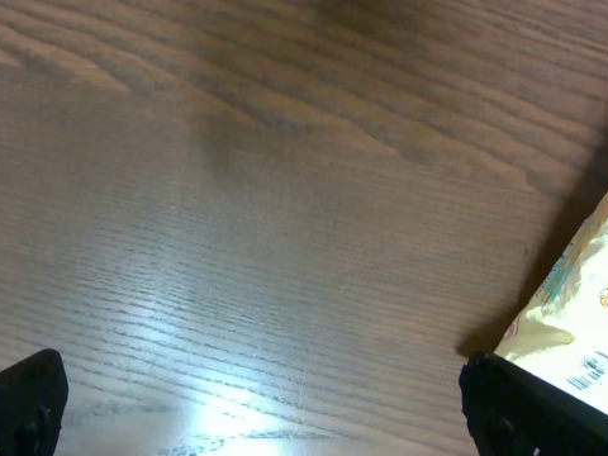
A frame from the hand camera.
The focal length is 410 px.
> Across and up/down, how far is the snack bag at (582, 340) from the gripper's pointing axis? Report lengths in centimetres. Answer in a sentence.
You'd move 18.8 cm to the right and 9.0 cm down.
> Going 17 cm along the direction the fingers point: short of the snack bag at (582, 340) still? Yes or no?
no
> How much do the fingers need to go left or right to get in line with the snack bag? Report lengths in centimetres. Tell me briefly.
18.8 cm to the right or so.
